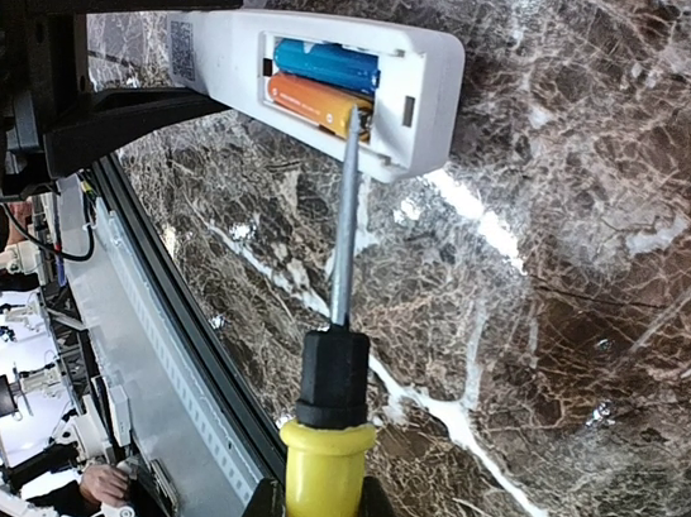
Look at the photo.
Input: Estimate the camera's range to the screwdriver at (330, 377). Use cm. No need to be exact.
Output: 8 centimetres
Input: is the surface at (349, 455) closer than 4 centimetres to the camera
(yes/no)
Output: no
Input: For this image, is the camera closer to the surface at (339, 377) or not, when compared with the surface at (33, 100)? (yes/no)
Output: yes
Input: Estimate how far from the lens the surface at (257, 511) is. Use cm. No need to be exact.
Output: 7 centimetres
